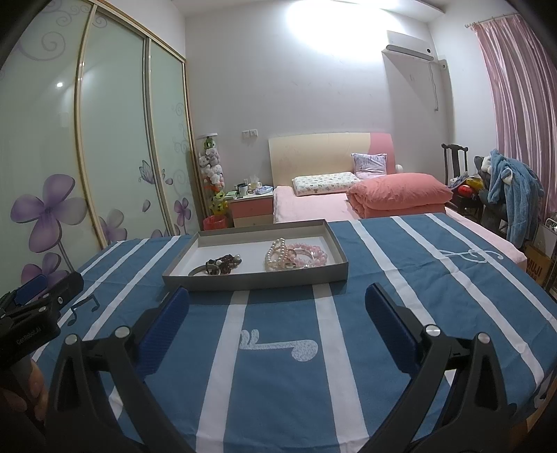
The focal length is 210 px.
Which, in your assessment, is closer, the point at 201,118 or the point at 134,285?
the point at 134,285

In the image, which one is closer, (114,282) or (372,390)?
(372,390)

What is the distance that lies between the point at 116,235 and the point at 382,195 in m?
1.68

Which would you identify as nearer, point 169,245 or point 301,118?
point 169,245

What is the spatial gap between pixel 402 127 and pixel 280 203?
191.6 cm

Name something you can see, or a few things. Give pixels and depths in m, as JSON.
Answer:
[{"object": "striped cloth", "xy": [348, 343], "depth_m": 0.222}, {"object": "grey tray", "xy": [258, 277], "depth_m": 0.335}]

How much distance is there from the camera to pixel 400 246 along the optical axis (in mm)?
413

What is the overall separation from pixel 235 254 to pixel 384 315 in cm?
41.2

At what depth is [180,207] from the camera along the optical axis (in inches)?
76.01

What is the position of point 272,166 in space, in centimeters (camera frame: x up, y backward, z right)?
(67.9, -232.5, -5.4)

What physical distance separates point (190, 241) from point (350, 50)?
280.9 cm

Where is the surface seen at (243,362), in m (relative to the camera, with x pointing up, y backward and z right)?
(-0.159, -0.215, -0.040)

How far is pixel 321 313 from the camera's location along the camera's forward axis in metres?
0.28

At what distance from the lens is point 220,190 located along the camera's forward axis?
2.32 m

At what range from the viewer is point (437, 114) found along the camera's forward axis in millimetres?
2057

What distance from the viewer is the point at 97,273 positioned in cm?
42.6

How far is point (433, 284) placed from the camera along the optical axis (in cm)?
27.9

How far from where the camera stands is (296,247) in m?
0.44
